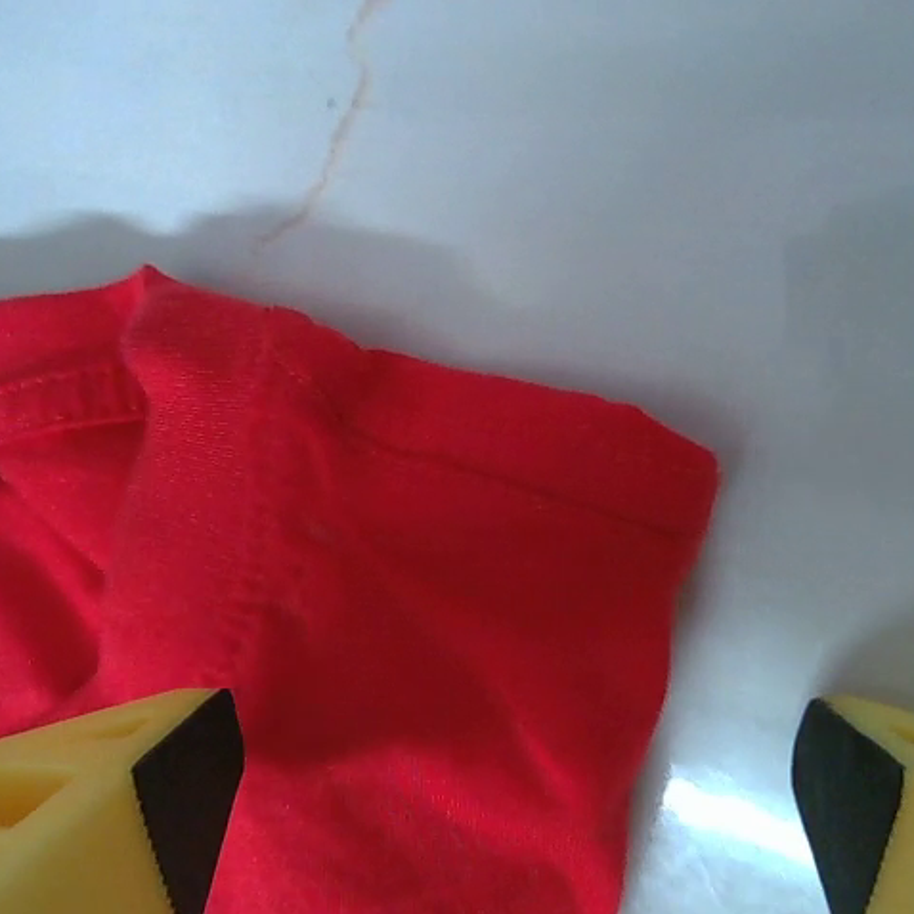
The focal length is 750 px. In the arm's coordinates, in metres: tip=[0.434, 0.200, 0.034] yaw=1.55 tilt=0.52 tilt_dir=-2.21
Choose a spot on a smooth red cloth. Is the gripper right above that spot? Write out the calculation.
Smooth red cloth: at (423, 563)
Going straight down, the gripper lands at: (519, 725)
Error right in the picture ≈ -0.014 m
Error up in the picture ≈ 0.019 m
Picture right, in the arm's axes = (cos(yaw), sin(yaw)) = (cos(1.55), sin(1.55)) = (0.021, 1.000)
Picture up, in the arm's axes = (-sin(yaw), cos(yaw)) = (-1.000, 0.021)
Move = error right * picture right + error up * picture up = -0.014 * (0.021, 1.000) + 0.019 * (-1.000, 0.021) = (-0.019, -0.014) m
Goal = tip + move = (0.434, 0.200) + (-0.019, -0.014) = (0.415, 0.186) m
Distance to move = sqrt((-0.019)^2 + (-0.014)^2) = 0.024 m
Lined up (within 0.02 m)? 0.024 >= 0.02, so no
